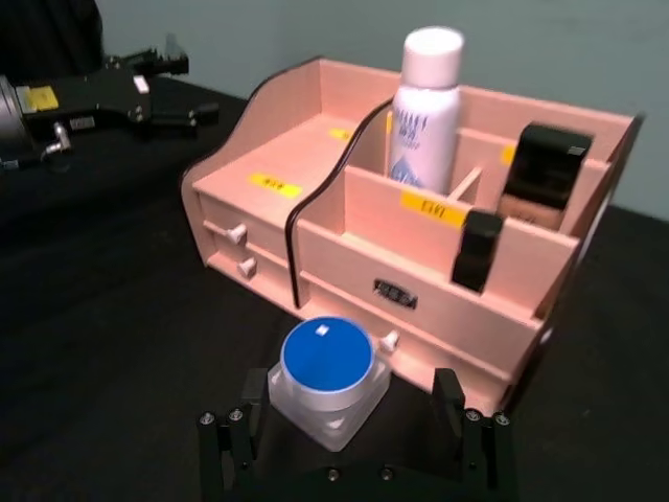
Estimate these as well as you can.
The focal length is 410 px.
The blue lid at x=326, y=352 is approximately 2.1 inches in width.
